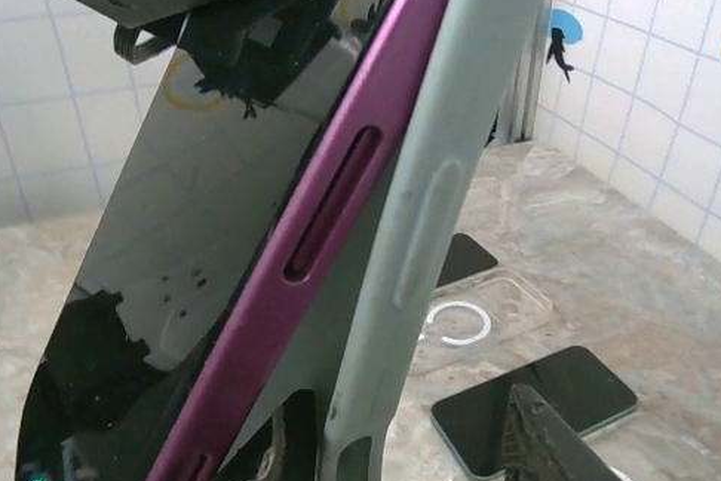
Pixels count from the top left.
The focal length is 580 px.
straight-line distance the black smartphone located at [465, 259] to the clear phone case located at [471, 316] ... 8 centimetres
